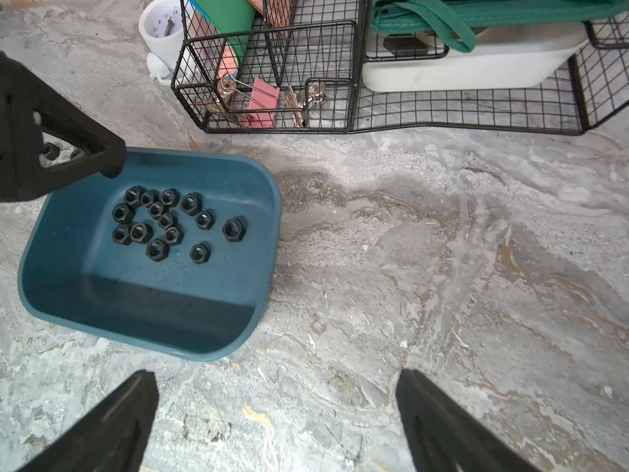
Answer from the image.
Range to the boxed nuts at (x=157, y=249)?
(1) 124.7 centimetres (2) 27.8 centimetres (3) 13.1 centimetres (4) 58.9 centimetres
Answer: (2)
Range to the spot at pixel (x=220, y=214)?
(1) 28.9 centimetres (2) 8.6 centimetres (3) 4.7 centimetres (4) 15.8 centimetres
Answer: (1)
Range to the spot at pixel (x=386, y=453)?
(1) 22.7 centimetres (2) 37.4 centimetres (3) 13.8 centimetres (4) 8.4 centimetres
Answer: (1)
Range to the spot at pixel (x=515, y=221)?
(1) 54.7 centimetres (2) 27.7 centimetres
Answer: (2)
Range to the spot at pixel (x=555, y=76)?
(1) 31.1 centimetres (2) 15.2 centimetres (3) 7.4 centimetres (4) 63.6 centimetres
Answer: (1)
